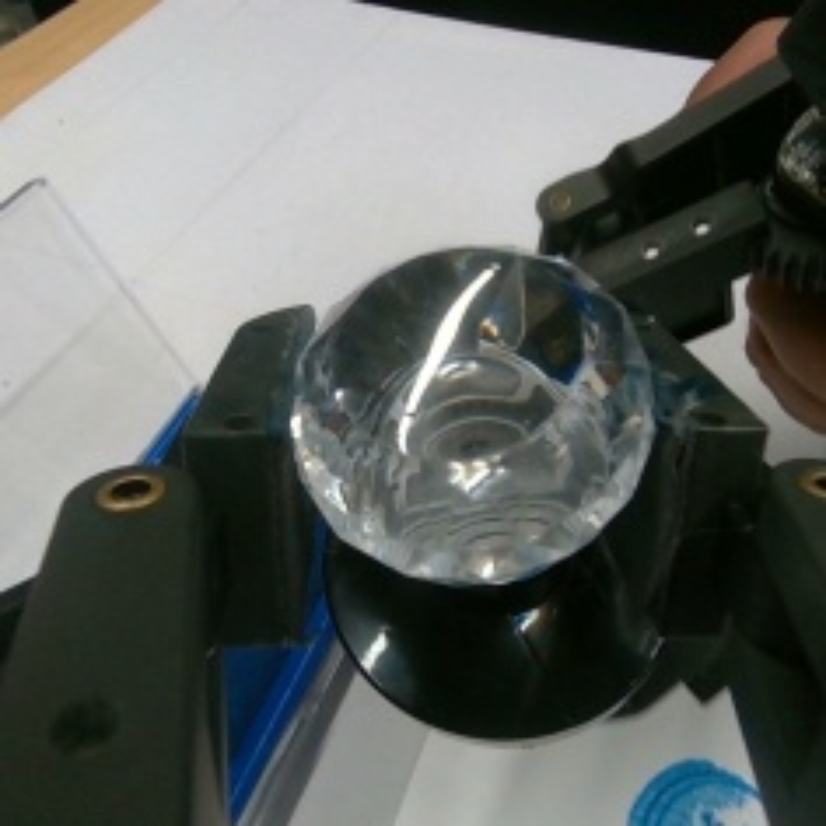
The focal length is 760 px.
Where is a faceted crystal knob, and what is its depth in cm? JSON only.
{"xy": [474, 383], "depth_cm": 9.3}
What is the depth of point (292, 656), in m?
0.20
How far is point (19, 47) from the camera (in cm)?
49.3
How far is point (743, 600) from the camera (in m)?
0.08
